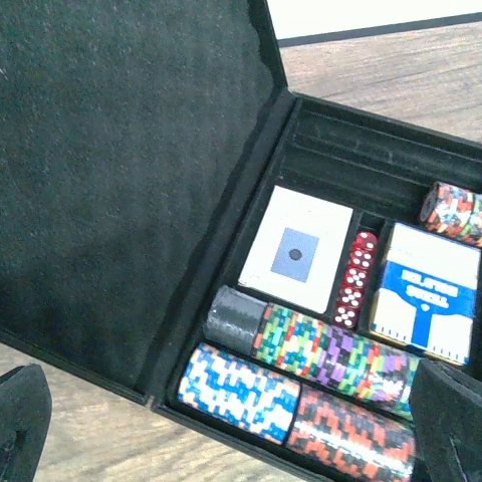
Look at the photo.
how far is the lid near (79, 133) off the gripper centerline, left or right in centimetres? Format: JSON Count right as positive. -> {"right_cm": -6.8}
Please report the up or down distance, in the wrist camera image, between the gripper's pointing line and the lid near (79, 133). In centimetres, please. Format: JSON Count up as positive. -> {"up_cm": 4.3}
